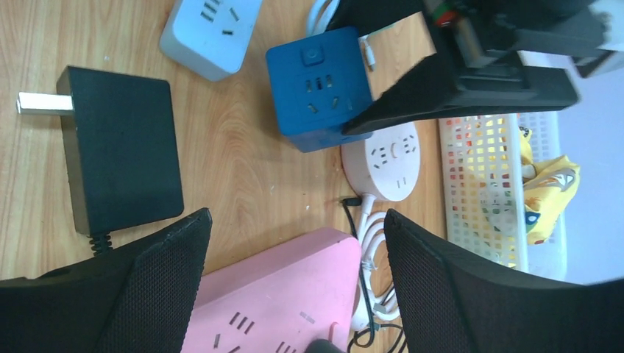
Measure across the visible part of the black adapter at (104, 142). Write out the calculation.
True span ≈ 7.2 cm
Endpoints: (85, 68), (127, 227)
Span in the image = √((127 − 85)² + (227 − 68)²) = 164 px
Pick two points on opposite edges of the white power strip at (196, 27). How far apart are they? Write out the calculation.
True span ≈ 4.7 cm
Endpoints: (168, 18), (248, 44)
Span in the image = √((248 − 168)² + (44 − 18)²) = 84 px
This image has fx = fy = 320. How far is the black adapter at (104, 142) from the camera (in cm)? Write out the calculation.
Depth = focal length × true span ÷ span in the image = 320 × 7.2 ÷ 164 = 14.0 cm
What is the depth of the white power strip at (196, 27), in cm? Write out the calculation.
Depth = focal length × true span ÷ span in the image = 320 × 4.7 ÷ 84 = 17.9 cm
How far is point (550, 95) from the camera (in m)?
0.156
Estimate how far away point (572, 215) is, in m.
0.523
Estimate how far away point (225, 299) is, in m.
0.171
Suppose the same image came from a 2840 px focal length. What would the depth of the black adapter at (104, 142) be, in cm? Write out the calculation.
Depth = focal length × true span ÷ span in the image = 2840 × 7.2 ÷ 164 = 124.7 cm
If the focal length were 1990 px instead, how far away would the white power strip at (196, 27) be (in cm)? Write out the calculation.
Depth = focal length × true span ÷ span in the image = 1990 × 4.7 ÷ 84 = 111.3 cm
